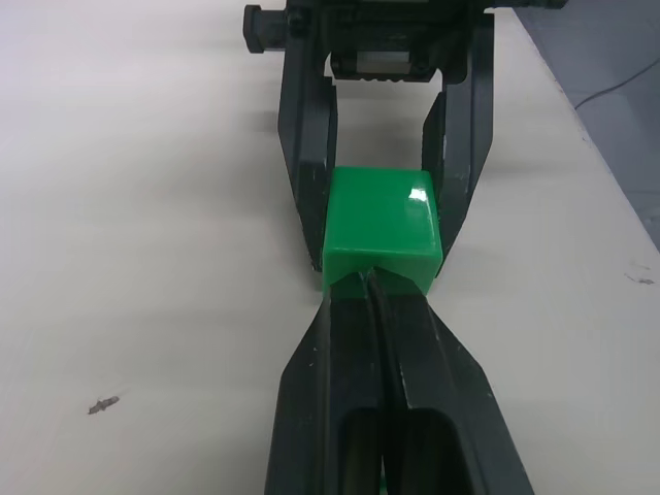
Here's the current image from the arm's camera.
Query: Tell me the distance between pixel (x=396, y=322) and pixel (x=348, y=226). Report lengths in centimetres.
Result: roughly 3.9 cm
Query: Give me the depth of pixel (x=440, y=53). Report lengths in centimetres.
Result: roughly 12.1 cm
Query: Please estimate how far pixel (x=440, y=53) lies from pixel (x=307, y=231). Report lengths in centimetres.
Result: roughly 6.8 cm
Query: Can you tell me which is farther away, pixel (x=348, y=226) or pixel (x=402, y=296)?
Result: pixel (x=348, y=226)
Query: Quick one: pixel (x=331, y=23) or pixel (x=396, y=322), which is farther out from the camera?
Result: pixel (x=331, y=23)
